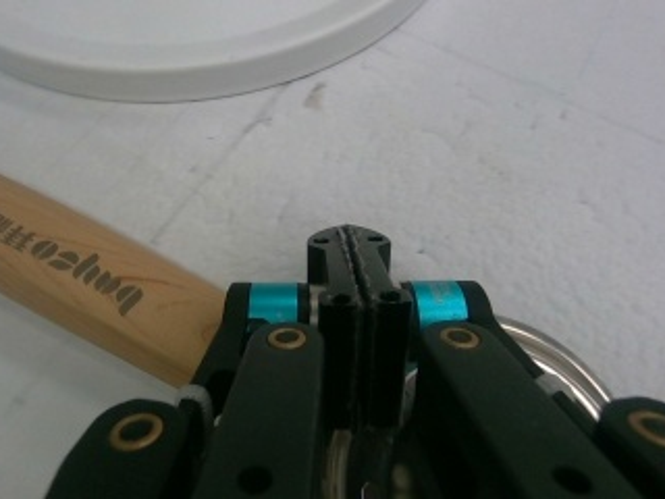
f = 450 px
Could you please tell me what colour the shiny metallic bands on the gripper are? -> Teal blue
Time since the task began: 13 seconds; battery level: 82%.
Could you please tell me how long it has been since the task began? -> It has been 13 seconds since the task began.
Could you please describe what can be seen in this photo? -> A black gripper with shiny teal bands is seen from above, with its jaws closed together. A wooden handle with dark lettering extends to the left, and part of a curved, shiny metal rim shows on the right. Part of a round white object is visible at the top, and everything is on a pale surface.
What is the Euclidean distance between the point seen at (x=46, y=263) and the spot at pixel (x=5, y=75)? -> 8.9 centimetres.
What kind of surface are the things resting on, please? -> A whitish, slightly marked flat surface
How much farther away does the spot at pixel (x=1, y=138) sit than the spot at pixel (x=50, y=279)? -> 4.2 centimetres.
